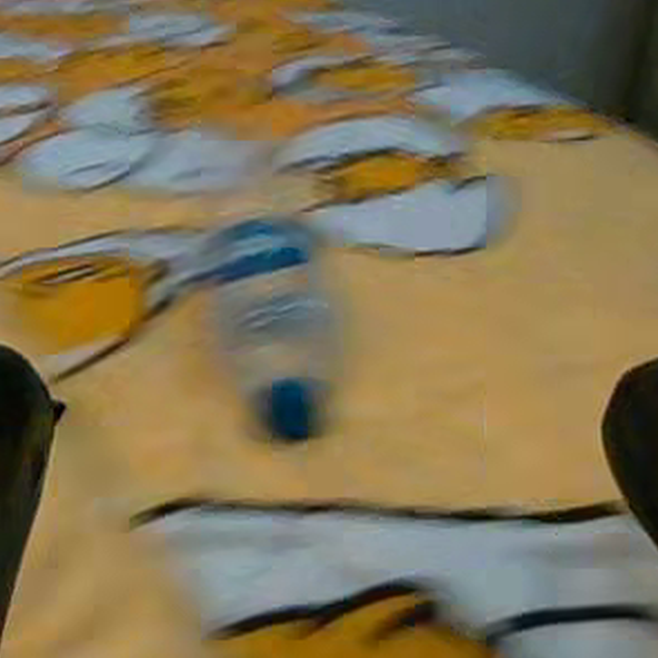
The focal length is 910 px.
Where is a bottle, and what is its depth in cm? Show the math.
Position in the image: (268, 302)
Edges: (220, 340), (330, 319)
Size in the image = sqrt((330 - 220)**2 + (340 - 319)**2) = 112 px
Actual size ~ 5.2 cm
Distance from the camera = focal length * actual size / size in the image = 910 * 5.2 / 112 = 42.2 cm
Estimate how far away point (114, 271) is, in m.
0.491
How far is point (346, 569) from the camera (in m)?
0.331
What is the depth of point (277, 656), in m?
0.309
